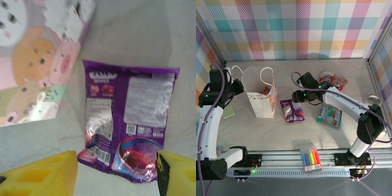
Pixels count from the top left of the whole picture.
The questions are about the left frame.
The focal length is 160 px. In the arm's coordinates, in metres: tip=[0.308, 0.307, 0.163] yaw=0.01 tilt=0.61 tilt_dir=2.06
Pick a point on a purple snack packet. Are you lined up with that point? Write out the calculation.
Purple snack packet: at (128, 118)
Going straight down, the gripper lands at: (144, 132)
Gap right in the picture ~ -0.019 m
Gap up in the picture ~ 0.017 m
Picture right, in the arm's axes = (cos(yaw), sin(yaw)) = (cos(0.01), sin(0.01)) = (1.000, 0.010)
Picture up, in the arm's axes = (-sin(yaw), cos(yaw)) = (-0.010, 1.000)
Move = gap right * picture right + gap up * picture up = -0.019 * (1.000, 0.010) + 0.017 * (-0.010, 1.000) = (-0.019, 0.017) m
Goal = tip + move = (0.308, 0.307) + (-0.019, 0.017) = (0.289, 0.324) m
Length of the move = sqrt((-0.019)**2 + 0.017**2) = 0.025 m
Lined up (within 0.02 m)? 0.025 >= 0.02, so no
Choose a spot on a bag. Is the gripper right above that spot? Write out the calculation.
Bag: at (30, 65)
Going straight down, the gripper lands at: (144, 132)
Gap right in the picture ~ -0.117 m
Gap up in the picture ~ 0.080 m
Picture right, in the arm's axes = (cos(yaw), sin(yaw)) = (cos(0.01), sin(0.01)) = (1.000, 0.010)
Picture up, in the arm's axes = (-sin(yaw), cos(yaw)) = (-0.010, 1.000)
Move = gap right * picture right + gap up * picture up = -0.117 * (1.000, 0.010) + 0.080 * (-0.010, 1.000) = (-0.118, 0.079) m
Goal = tip + move = (0.308, 0.307) + (-0.118, 0.079) = (0.190, 0.386) m
Length of the move = sqrt((-0.118)**2 + 0.079**2) = 0.142 m
Lined up (within 0.02 m)? 0.142 >= 0.02, so no
